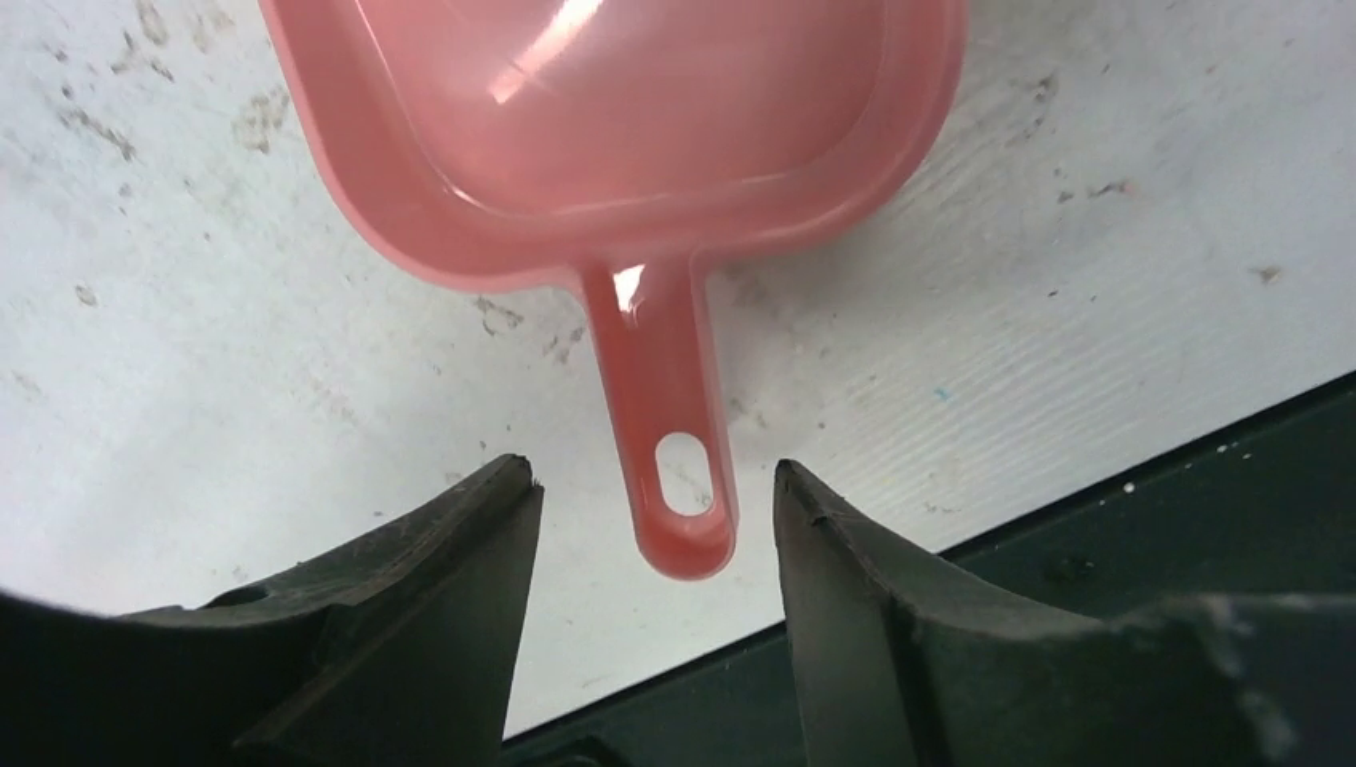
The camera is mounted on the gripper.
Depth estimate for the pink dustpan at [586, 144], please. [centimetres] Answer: 17 cm
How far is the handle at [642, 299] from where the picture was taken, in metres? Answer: 0.17 m
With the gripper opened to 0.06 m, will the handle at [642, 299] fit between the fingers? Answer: Yep
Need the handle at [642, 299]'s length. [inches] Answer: 3 in
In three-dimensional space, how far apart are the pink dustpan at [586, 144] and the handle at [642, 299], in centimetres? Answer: 4 cm
